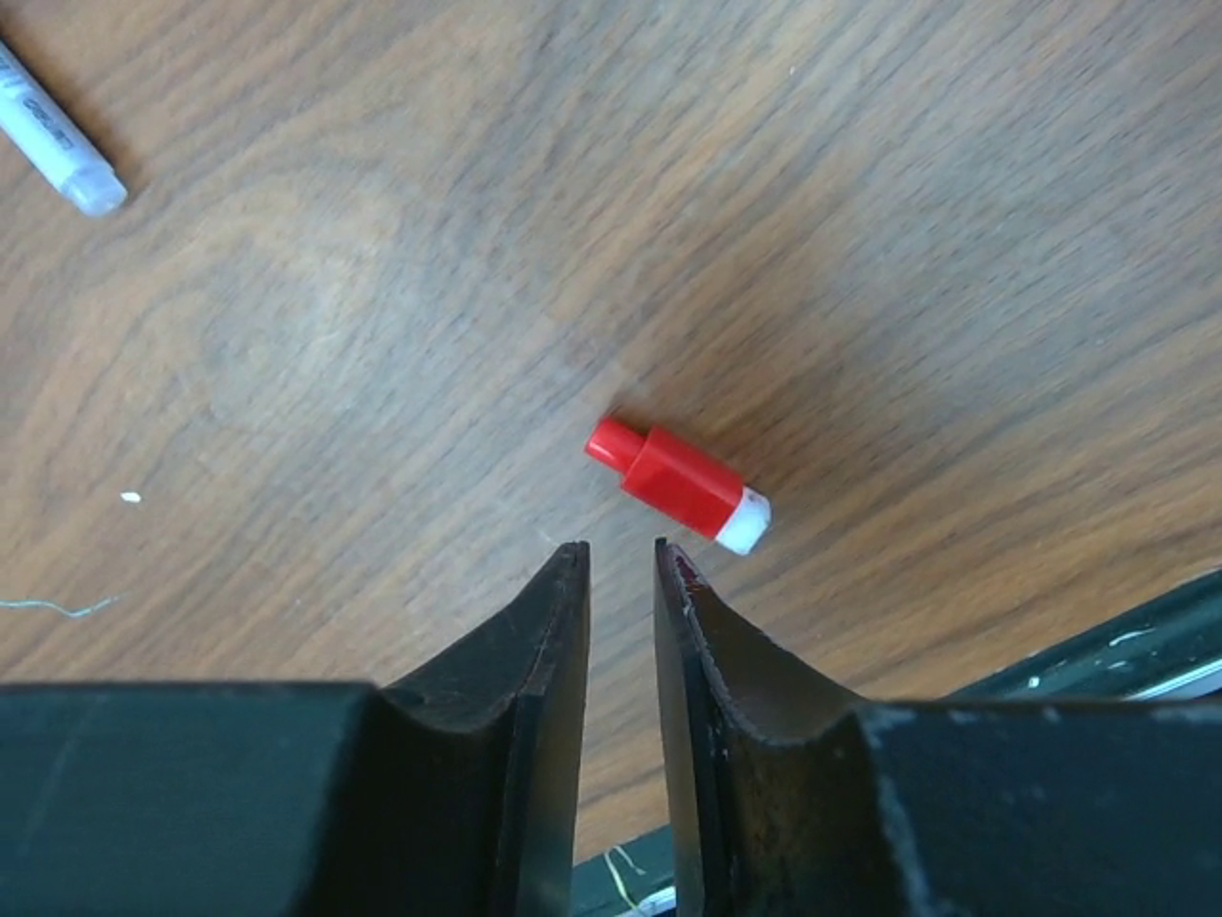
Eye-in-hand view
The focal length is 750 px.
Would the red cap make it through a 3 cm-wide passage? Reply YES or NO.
YES
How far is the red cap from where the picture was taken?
approximately 15.9 cm
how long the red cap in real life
approximately 4.2 cm
